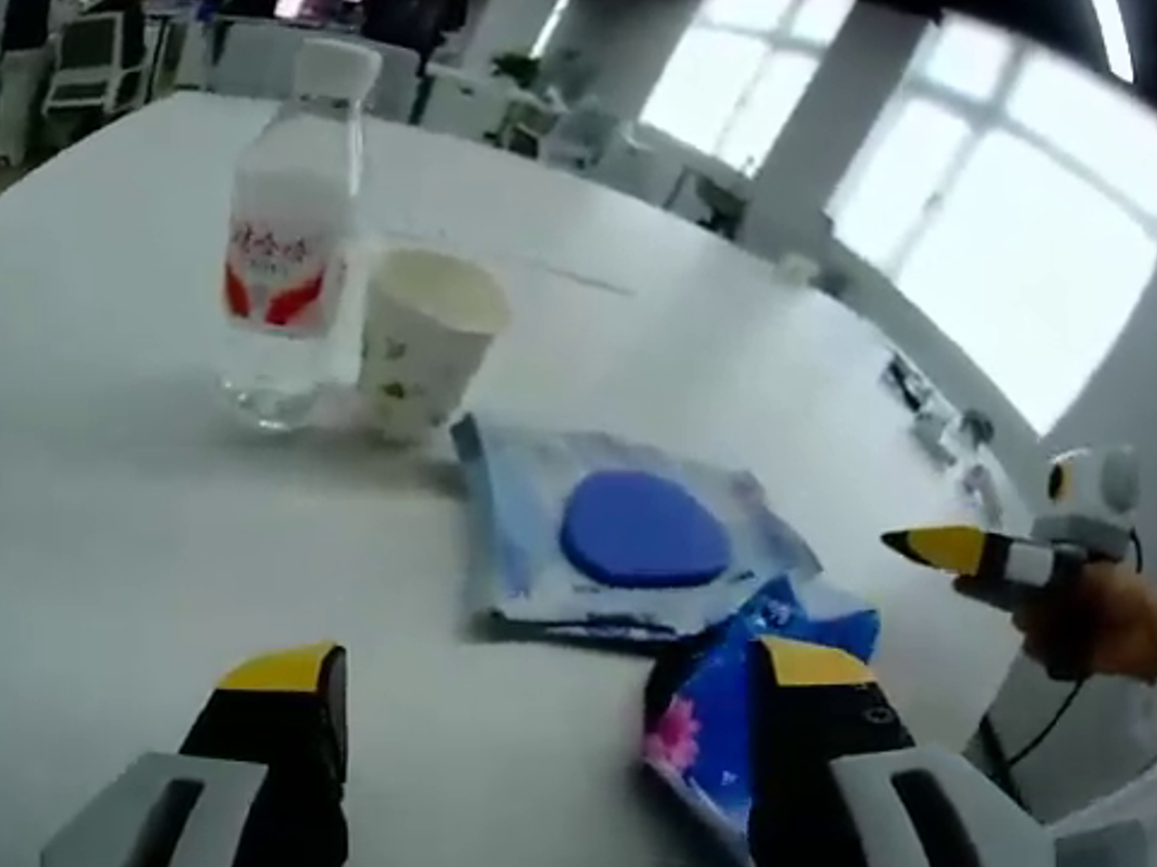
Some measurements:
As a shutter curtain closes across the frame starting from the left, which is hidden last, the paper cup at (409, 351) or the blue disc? The blue disc
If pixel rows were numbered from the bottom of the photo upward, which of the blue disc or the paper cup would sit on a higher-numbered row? The paper cup
